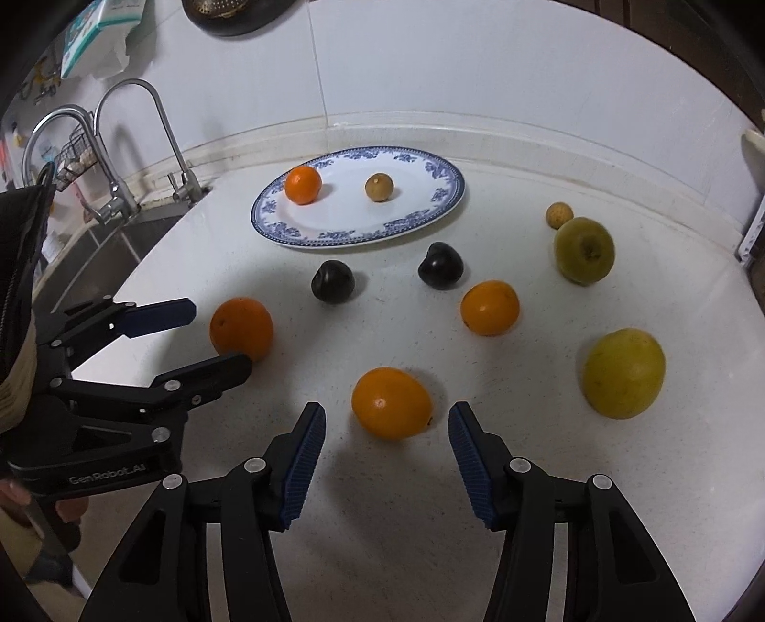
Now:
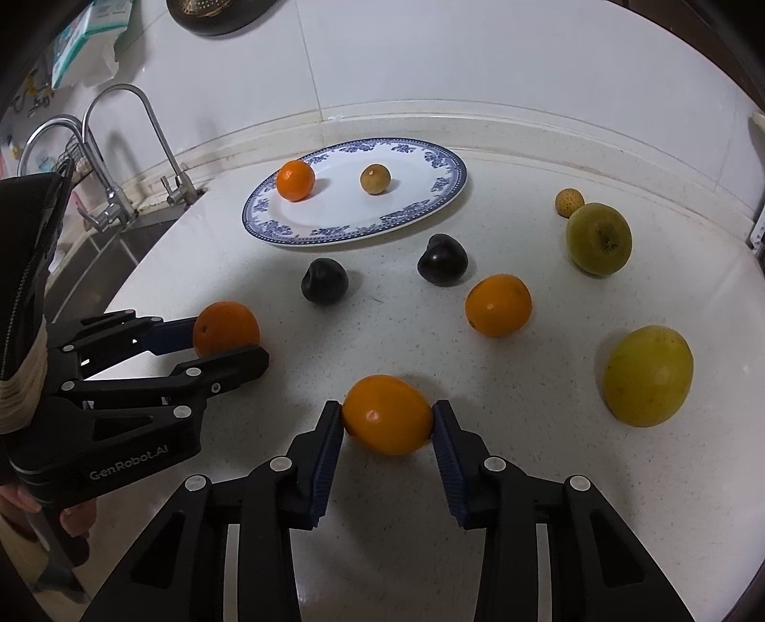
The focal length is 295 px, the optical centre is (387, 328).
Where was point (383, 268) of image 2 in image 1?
[385, 271]
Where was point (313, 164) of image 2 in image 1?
[319, 169]
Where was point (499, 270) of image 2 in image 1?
[491, 276]
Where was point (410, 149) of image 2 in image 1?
[411, 158]
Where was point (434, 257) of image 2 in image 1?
[433, 263]
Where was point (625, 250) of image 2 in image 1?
[608, 261]
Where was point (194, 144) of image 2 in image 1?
[199, 142]
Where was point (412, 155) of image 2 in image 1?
[414, 165]
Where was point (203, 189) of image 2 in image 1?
[208, 188]
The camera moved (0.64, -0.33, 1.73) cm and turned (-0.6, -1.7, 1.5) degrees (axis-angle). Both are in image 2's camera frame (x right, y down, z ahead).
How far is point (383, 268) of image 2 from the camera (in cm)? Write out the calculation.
Same point in image 1: (385, 271)
Lens distortion: small
Without the rotation = (385, 271) rotated by (0.6, 1.7, -1.5) degrees = (392, 268)
Shift in x = 392 - 383 = 9 px, too small to triangulate
Depth ≈ 18.8 cm
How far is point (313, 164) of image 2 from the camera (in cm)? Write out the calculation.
Same point in image 1: (319, 169)
Lens distortion: too large to triangulate
Depth ≈ 29.9 cm
